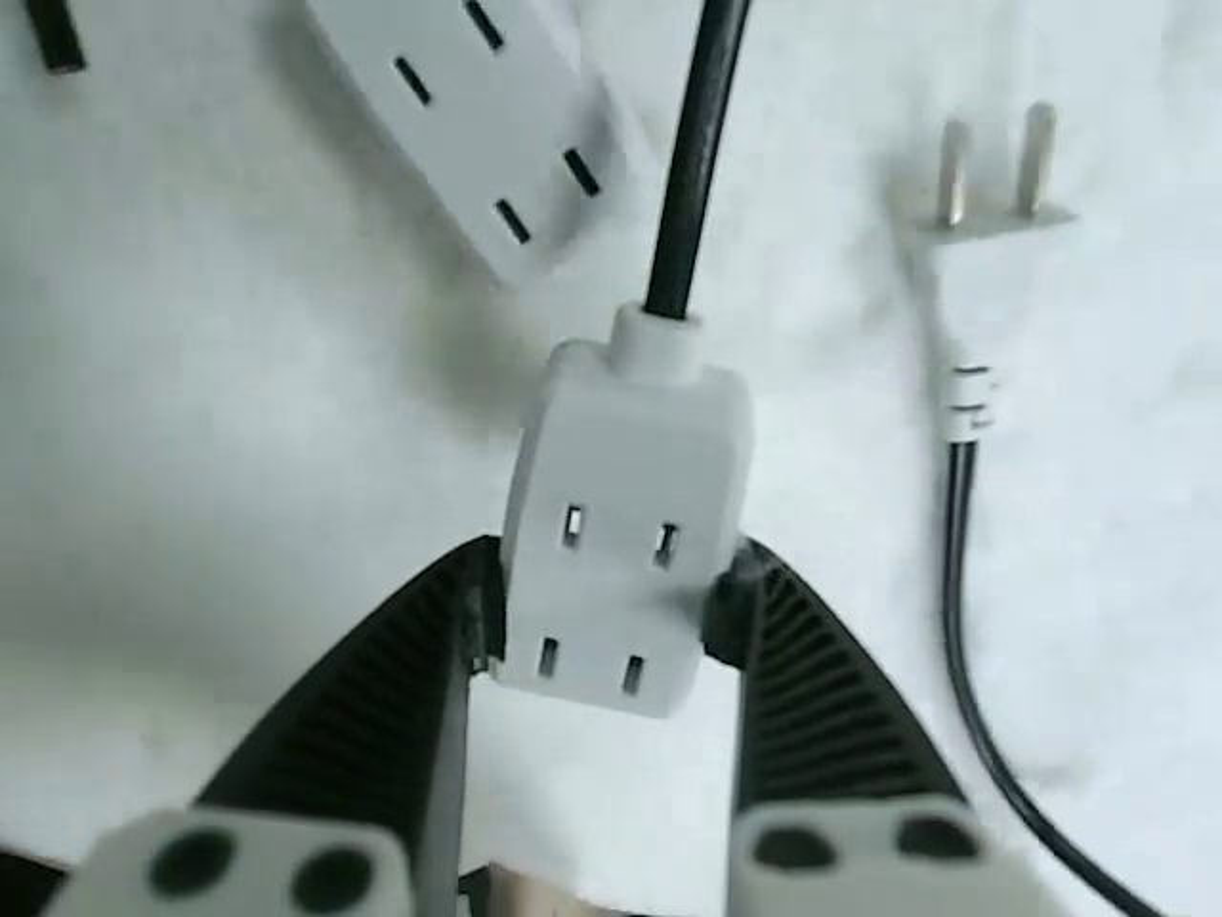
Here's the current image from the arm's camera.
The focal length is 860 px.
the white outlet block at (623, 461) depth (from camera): 5 inches
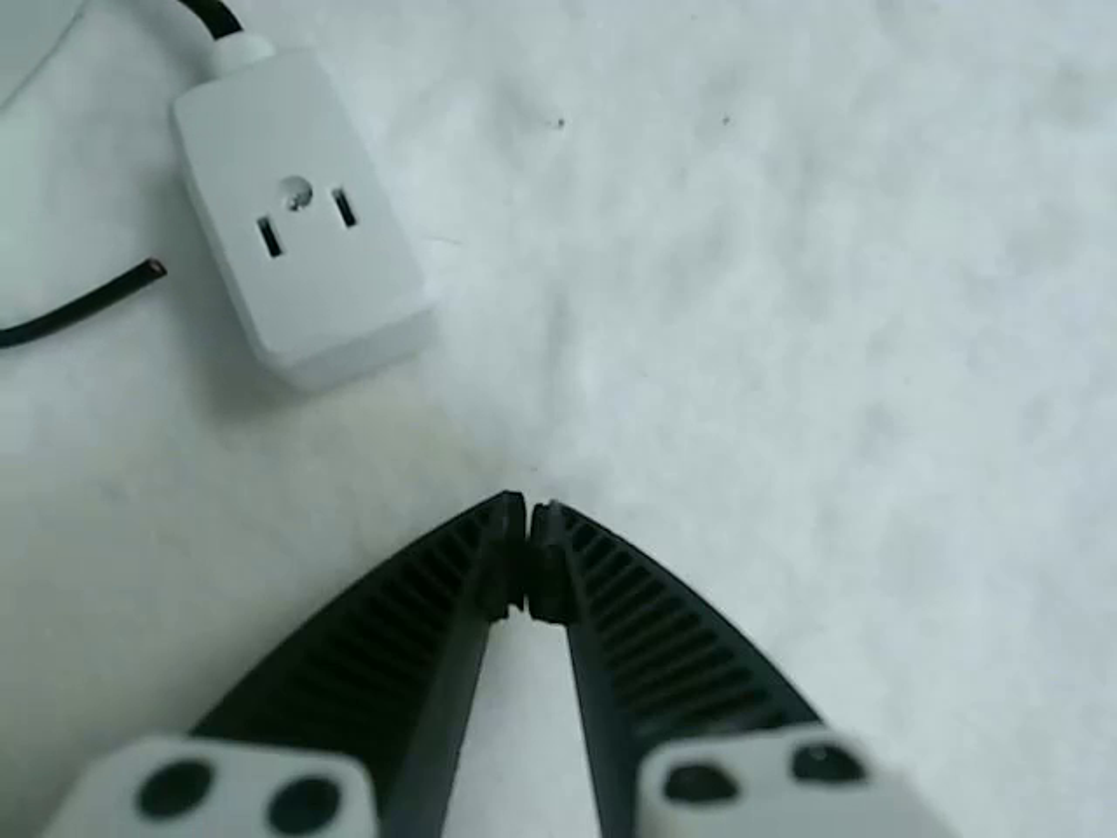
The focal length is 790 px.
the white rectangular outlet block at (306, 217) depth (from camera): 5 inches
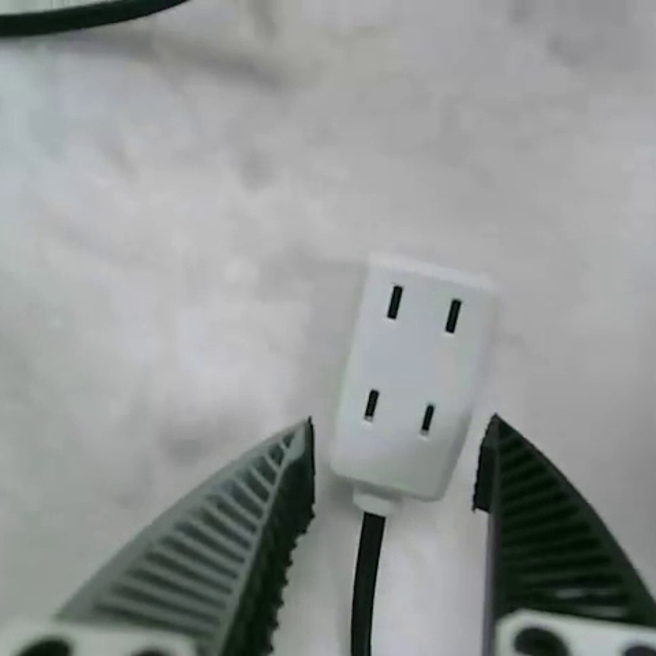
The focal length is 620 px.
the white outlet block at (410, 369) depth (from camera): 5 inches
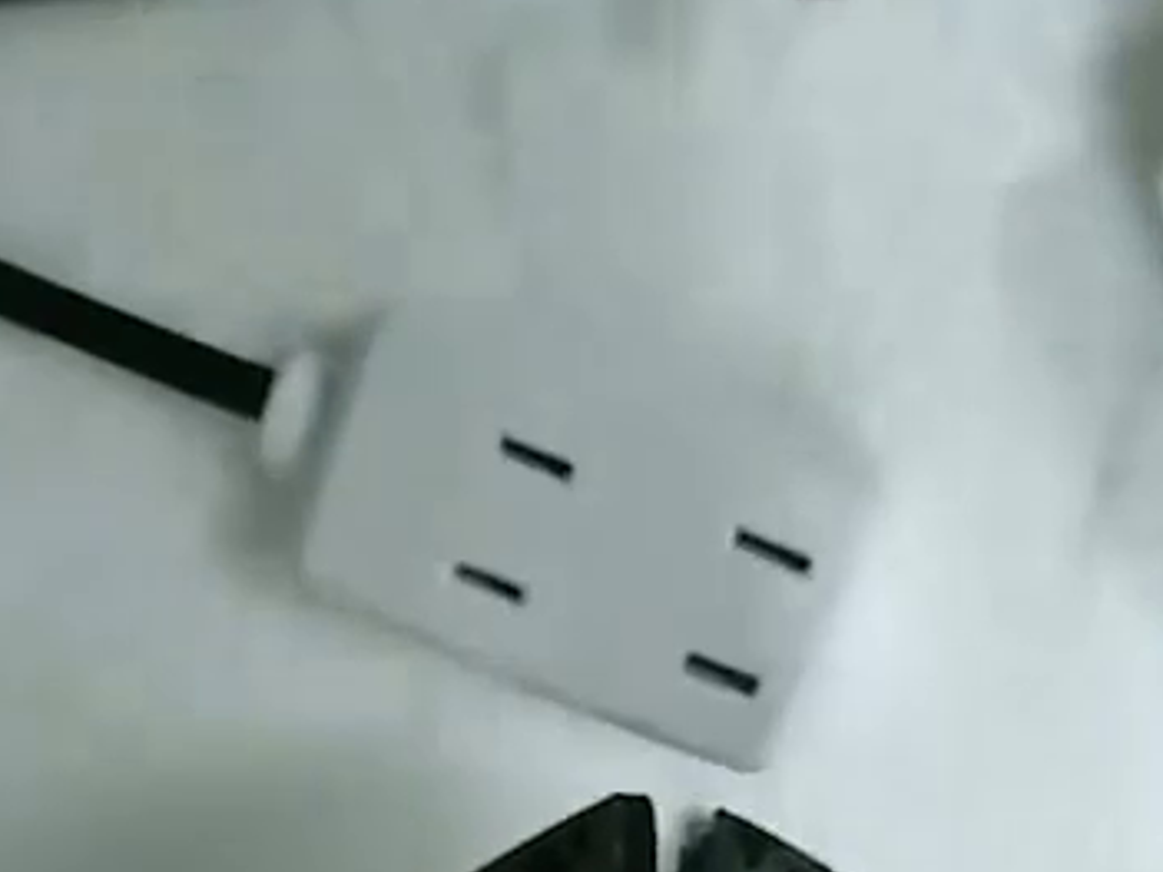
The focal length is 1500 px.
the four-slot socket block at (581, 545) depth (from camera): 6 inches
